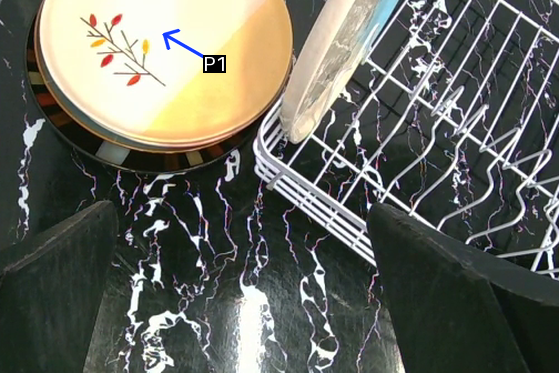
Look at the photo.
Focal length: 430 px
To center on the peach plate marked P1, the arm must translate left.
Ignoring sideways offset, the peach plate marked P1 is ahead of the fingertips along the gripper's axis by 23.2 cm.
